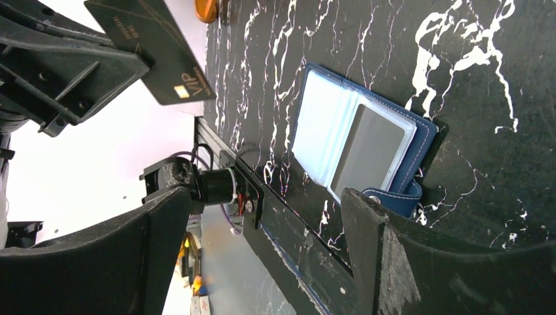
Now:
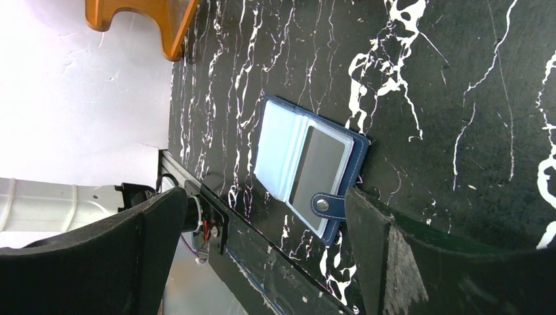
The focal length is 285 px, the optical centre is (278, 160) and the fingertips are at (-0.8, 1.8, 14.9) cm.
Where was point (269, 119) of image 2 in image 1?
[311, 93]
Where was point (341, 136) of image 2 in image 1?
[401, 120]
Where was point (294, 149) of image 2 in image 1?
[340, 130]
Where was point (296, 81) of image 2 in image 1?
[345, 48]
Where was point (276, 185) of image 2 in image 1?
[316, 168]
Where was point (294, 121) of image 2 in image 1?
[341, 96]
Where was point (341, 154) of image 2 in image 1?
[399, 142]
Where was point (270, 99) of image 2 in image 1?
[313, 69]
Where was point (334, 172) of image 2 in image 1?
[388, 163]
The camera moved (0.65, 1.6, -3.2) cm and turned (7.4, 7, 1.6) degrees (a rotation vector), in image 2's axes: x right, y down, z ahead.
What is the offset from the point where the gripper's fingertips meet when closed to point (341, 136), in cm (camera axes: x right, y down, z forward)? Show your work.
Same point in image 1: (401, 120)
Lens distortion: small
Without the rotation = (401, 120) rotated by (-7.4, -7, -1.6) degrees = (360, 155)
Disparity in x = 360 - 341 = 19 px
Pixels from centre = 360 - 278 = 82 px
Depth = (focal length · move right - pixels from centre · move ahead) / disparity = (285 · 0.65 - 82 · (-3.2)) / 19 = (185.25 - (-262.4)) / 19 = 447.65 / 19 = 23.6 cm
Right of the camera = (x - centre x) · depth / focal length = (341 - 278) · 23.6 / 285 = 5.2 cm
Down from the camera = (y - centre y) · depth / focal length = (136 - 160) · 23.6 / 285 = -2.0 cm
From the fingertips = (right, down, depth) - fingertips = (5.2, -2.0, 23.6) - (-0.8, 1.8, 14.9) = (6.0, -3.8, 8.7) cm
Between the fingers? no
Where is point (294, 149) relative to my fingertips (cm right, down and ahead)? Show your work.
Same point in image 1: (340, 130)
Lens distortion: small
Without the rotation = (340, 130) rotated by (-7.4, -7, -1.6) degrees = (304, 166)
Disparity in y = 166 - 149 = 17 px
Pixels from centre = 166 - 160 = 6 px
Depth = (focal length · move down - pixels from centre · move ahead) / disparity = (285 · 1.6 - 6 · (-3.2)) / 17 = (456 - (-19.2)) / 17 = 475.2 / 17 = 28.0 cm
Right of the camera = (x - centre x) · depth / focal length = (294 - 278) · 28.0 / 285 = 1.6 cm
Down from the camera = (y - centre y) · depth / focal length = (149 - 160) · 28.0 / 285 = -1.1 cm
From the fingertips = (right, down, depth) - fingertips = (1.6, -1.1, 28.0) - (-0.8, 1.8, 14.9) = (2.4, -2.9, 13.1) cm
Between the fingers? no
